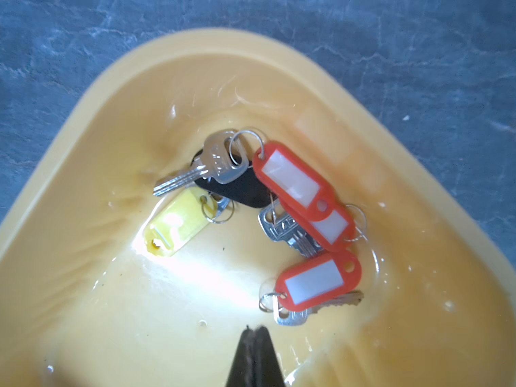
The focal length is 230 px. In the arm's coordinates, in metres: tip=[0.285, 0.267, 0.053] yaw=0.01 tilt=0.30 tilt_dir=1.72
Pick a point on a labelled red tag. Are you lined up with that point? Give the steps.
Labelled red tag: at (334, 229)
Spot straight below the gripper: (258, 282)
Error right in the image ~ 0.039 m
Error up in the image ~ 0.034 m
Image right, in the arm's axes = (cos(yaw), sin(yaw)) = (cos(0.01), sin(0.01)) = (1.000, 0.010)
Image up, in the arm's axes = (-sin(yaw), cos(yaw)) = (-0.010, 1.000)
Move = error right * image right + error up * image up = 0.039 * (1.000, 0.010) + 0.034 * (-0.010, 1.000) = (0.039, 0.034) m
New position = tip + move = (0.285, 0.267) + (0.039, 0.034) = (0.324, 0.301) m
Length of the move = sqrt(0.039**2 + 0.034**2) = 0.052 m
Lined up (within 0.02 m)? 0.052 >= 0.02, so no
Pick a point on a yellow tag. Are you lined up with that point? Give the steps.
Yellow tag: at (180, 220)
Spot straight below the gripper: (258, 282)
Error right in the image ~ -0.046 m
Error up in the image ~ 0.035 m
Image right, in the arm's axes = (cos(yaw), sin(yaw)) = (cos(0.01), sin(0.01)) = (1.000, 0.010)
Image up, in the arm's axes = (-sin(yaw), cos(yaw)) = (-0.010, 1.000)
Move = error right * image right + error up * image up = -0.046 * (1.000, 0.010) + 0.035 * (-0.010, 1.000) = (-0.046, 0.035) m
New position = tip + move = (0.285, 0.267) + (-0.046, 0.035) = (0.239, 0.302) m
Length of the move = sqrt((-0.046)**2 + 0.035**2) = 0.058 m
Lined up (within 0.02 m)? 0.058 >= 0.02, so no
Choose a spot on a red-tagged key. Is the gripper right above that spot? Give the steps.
Red-tagged key: at (328, 276)
Spot straight below the gripper: (258, 282)
Error right in the image ~ 0.038 m
Error up in the image ~ 0.009 m
Image right, in the arm's axes = (cos(yaw), sin(yaw)) = (cos(0.01), sin(0.01)) = (1.000, 0.010)
Image up, in the arm's axes = (-sin(yaw), cos(yaw)) = (-0.010, 1.000)
Move = error right * image right + error up * image up = 0.038 * (1.000, 0.010) + 0.009 * (-0.010, 1.000) = (0.038, 0.009) m
New position = tip + move = (0.285, 0.267) + (0.038, 0.009) = (0.323, 0.276) m
Length of the move = sqrt(0.038**2 + 0.009**2) = 0.039 m
Lined up (within 0.02 m)? 0.039 >= 0.02, so no
